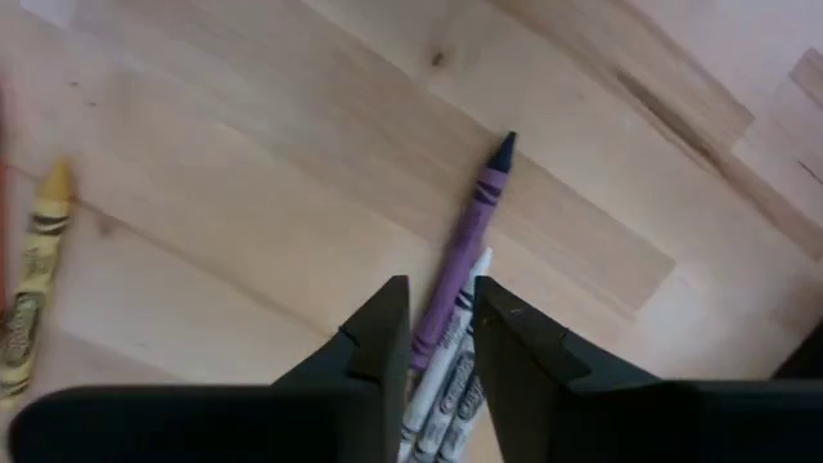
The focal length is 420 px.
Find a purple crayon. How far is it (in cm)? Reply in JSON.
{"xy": [466, 238], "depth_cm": 14.7}
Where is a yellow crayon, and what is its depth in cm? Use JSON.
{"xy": [31, 278], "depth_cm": 13.2}
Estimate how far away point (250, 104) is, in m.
0.130
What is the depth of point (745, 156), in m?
0.158
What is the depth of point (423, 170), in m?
0.144
